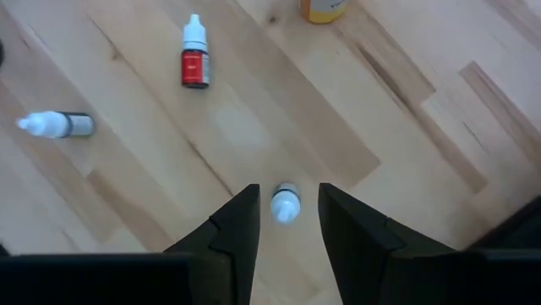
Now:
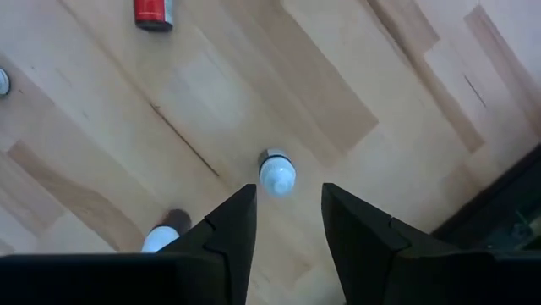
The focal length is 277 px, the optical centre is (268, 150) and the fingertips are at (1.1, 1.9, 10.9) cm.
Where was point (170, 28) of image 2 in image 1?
[207, 86]
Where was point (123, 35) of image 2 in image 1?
[173, 92]
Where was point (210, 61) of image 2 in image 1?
[237, 110]
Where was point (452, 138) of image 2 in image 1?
[453, 179]
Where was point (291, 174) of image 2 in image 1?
[293, 205]
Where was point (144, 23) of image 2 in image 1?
[188, 84]
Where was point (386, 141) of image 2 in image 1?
[389, 180]
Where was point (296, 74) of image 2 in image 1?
[306, 119]
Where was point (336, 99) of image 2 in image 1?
[341, 141]
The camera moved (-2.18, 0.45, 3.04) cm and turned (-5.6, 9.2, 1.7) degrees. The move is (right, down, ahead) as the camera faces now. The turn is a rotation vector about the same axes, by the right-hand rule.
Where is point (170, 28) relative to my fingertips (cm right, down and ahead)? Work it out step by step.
In image 1: (207, 86)
Lens distortion: small
Without the rotation = (207, 86) rotated by (5.6, -9.2, -1.7) degrees = (153, 55)
Parallax in y = 55 - 28 = 27 px
Pixels from centre = 55 - 150 = -95 px
Depth = (focal length · move down - pixels from centre · move ahead) / parallax = (277 · 0.45 - (-95) · 3.04) / 27 = (124.65 - (-288.8)) / 27 = 413.45 / 27 = 15.3 cm
Right of the camera = (x - centre x) · depth / focal length = (170 - 268) · 15.3 / 277 = -5.4 cm
Down from the camera = (y - centre y) · depth / focal length = (28 - 150) · 15.3 / 277 = -6.7 cm
Offset = (right, down, depth) - fingertips = (-5.4, -6.7, 15.3) - (1.1, 1.9, 10.9) = (-6.5, -8.6, 4.4) cm
Would the fingertips close on that exact spot? no
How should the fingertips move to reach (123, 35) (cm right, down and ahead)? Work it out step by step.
In image 1: (173, 92)
Lens distortion: small, but the point shifts too little to triangulate reliably
Estimated depth ≈ 15.5 cm
Right of the camera = (x - centre x) · depth / focal length = (123 - 268) · 15.5 / 277 = -8.1 cm
Down from the camera = (y - centre y) · depth / focal length = (35 - 150) · 15.5 / 277 = -6.4 cm
Offset = (right, down, depth) - fingertips = (-8.1, -6.4, 15.5) - (1.1, 1.9, 10.9) = (-9.2, -8.3, 4.6) cm
Would the fingertips close on that exact spot? no
